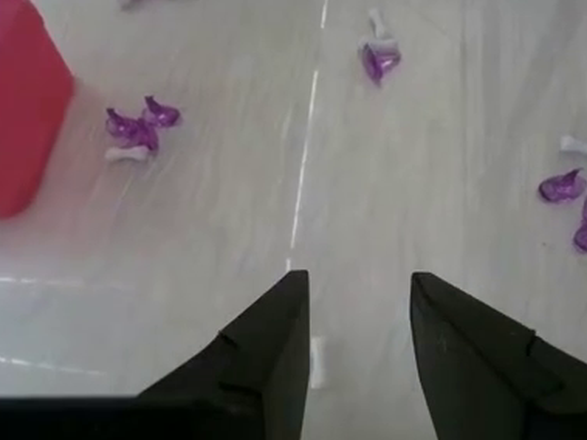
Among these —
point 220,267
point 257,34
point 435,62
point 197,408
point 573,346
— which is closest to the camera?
point 197,408

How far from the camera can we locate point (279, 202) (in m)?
0.280

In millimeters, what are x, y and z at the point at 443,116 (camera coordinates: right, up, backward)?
(87, 59, -284)

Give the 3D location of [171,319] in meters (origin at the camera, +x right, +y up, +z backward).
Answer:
(-0.063, -0.052, -0.266)

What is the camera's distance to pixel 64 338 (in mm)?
271

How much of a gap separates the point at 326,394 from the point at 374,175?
0.385 feet

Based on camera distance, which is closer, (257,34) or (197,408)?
(197,408)

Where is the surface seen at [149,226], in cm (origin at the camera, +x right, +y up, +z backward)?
(-8.1, -0.4, -28.7)

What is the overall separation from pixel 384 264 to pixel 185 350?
0.111m

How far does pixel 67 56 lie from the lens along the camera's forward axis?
34.3cm

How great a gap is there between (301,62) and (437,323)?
10.04 inches

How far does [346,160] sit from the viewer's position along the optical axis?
0.283 meters

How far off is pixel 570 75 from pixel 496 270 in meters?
0.129

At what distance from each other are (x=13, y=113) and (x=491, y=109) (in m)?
0.266

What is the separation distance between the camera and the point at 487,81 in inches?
11.33

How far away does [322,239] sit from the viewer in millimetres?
269

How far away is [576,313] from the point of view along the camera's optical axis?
0.774 feet

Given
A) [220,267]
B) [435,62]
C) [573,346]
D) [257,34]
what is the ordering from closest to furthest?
[573,346] → [220,267] → [435,62] → [257,34]

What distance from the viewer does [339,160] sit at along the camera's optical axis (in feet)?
0.931

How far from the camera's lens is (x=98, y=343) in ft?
0.878

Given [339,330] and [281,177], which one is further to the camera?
[281,177]

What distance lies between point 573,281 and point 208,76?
0.788 ft

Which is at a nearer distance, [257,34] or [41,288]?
[41,288]
